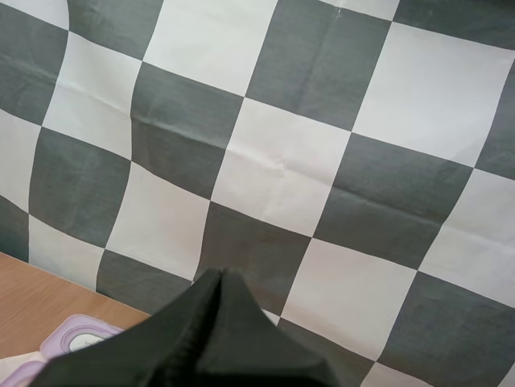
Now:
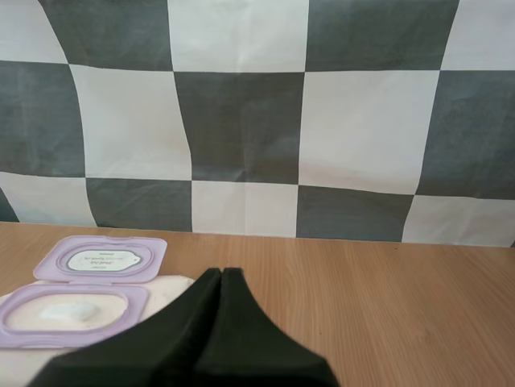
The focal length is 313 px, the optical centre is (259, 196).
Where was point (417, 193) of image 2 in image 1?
[378, 361]
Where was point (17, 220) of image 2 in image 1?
[27, 260]
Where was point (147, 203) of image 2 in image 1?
[147, 288]
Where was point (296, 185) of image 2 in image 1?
[278, 317]
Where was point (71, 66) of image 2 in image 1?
[132, 163]
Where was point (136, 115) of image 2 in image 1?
[167, 217]
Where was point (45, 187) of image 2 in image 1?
[67, 244]
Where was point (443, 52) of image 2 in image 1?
[422, 258]
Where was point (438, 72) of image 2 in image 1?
[415, 271]
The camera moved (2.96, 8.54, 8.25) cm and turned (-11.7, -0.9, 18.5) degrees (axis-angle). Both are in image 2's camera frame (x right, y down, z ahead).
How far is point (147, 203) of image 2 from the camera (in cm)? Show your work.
In image 1: (147, 288)
Lens distortion: small
With the camera's turn undone = (147, 288) rotated by (11.7, 0.9, -18.5) degrees = (181, 250)
Disparity in y = 250 - 203 = 47 px
Pixels from centre = 250 - 196 = 54 px
Depth = (focal length * move down - pixels from centre * move ahead) / disparity = (313 * 8.54 - 54 * 8.25) / 47 = (2673.02 - 445.5) / 47 = 2227.52 / 47 = 47.4 cm
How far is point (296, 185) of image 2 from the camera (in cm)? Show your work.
In image 1: (278, 317)
Lens distortion: small
With the camera's turn undone = (278, 317) rotated by (11.7, 0.9, -18.5) degrees = (307, 237)
Disparity in y = 237 - 185 = 52 px
Pixels from centre = 237 - 196 = 41 px
Depth = (focal length * move down - pixels from centre * move ahead) / disparity = (313 * 8.54 - 41 * 8.25) / 52 = (2673.02 - 338.25) / 52 = 2334.77 / 52 = 44.9 cm
